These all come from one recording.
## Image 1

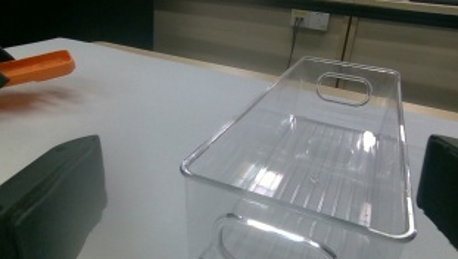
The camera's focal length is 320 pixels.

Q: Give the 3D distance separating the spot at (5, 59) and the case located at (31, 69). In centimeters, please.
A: About 3.8 cm, straight-line.
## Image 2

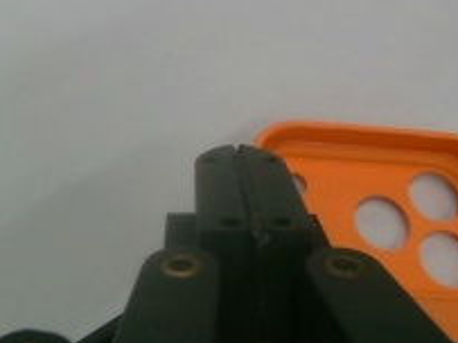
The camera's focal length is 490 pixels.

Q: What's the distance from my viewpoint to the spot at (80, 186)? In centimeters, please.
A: Looks like 14.1 cm.
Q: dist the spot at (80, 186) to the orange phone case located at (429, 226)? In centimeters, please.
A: Somewhere around 10.4 cm.
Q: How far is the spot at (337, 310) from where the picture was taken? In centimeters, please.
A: I'd estimate 6.2 cm.
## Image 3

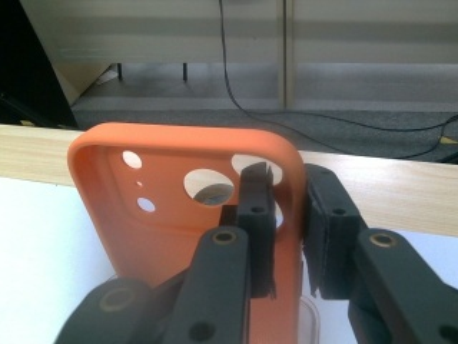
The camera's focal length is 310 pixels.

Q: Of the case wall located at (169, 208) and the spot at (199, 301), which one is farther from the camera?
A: Farther: the case wall located at (169, 208)
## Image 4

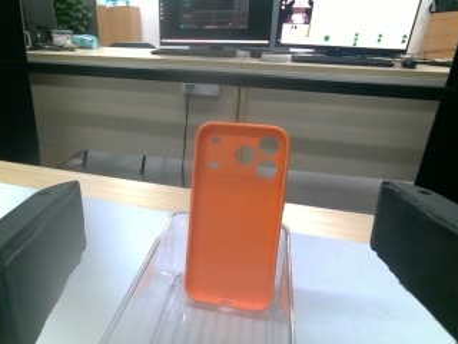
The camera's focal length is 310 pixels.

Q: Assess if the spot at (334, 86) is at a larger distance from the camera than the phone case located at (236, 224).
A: Yes.
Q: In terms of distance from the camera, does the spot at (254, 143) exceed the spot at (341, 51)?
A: No.
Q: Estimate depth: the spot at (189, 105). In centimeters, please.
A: About 144.8 cm.
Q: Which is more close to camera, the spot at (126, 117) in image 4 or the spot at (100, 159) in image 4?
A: It looks like the spot at (126, 117) in image 4 is nearer.
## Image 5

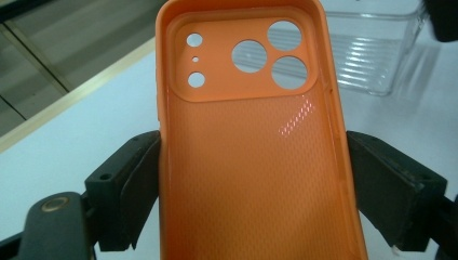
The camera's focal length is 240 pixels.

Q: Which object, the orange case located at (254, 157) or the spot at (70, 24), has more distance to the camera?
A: My answer is the spot at (70, 24).
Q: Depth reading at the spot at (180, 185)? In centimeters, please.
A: About 8.9 cm from the camera.
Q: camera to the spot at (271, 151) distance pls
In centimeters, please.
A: 9.2 cm from the camera.
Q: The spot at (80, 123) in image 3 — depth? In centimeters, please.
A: It's roughly 169.3 cm from the lens.
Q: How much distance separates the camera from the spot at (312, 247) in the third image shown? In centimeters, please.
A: Roughly 8.1 cm.
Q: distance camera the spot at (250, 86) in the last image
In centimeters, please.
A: It's 9.8 cm away.
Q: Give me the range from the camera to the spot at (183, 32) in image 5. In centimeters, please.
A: I'd estimate 10.1 cm.
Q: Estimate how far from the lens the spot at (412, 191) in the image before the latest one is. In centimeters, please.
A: Somewhere near 9.0 cm.
